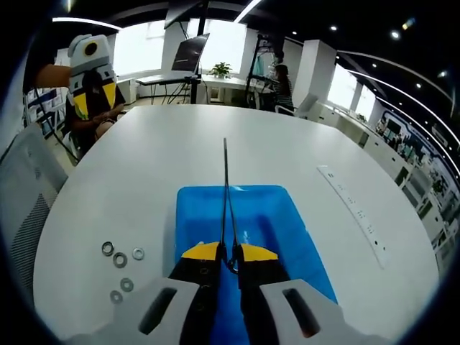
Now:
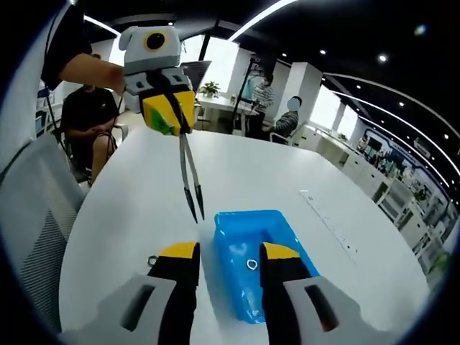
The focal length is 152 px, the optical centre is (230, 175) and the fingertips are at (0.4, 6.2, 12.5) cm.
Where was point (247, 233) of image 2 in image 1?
[243, 214]
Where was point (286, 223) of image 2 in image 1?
[292, 203]
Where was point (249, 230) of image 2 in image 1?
[245, 211]
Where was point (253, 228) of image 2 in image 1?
[250, 209]
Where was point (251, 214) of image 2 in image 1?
[248, 190]
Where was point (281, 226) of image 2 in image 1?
[285, 208]
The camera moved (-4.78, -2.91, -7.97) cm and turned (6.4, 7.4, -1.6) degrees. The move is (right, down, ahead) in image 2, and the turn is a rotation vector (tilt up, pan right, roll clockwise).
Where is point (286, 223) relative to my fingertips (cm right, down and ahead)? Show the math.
In image 1: (292, 203)
Lens distortion: too large to triangulate
Depth by eye: about 23.9 cm
Right of the camera: about 9.5 cm
Down from the camera: about 8.1 cm
From the fingertips = (right, down, depth) - fingertips = (9.5, 8.1, 23.9) - (0.4, 6.2, 12.5) = (9.1, 1.9, 11.4) cm
Between the fingers? no
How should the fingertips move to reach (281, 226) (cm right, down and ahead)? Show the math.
In image 1: (285, 208)
Lens distortion: too large to triangulate
Depth by eye: about 24.7 cm
Right of the camera: about 8.9 cm
Down from the camera: about 9.0 cm
From the fingertips = (right, down, depth) - fingertips = (8.9, 9.0, 24.7) - (0.4, 6.2, 12.5) = (8.5, 2.8, 12.2) cm
Between the fingers? no
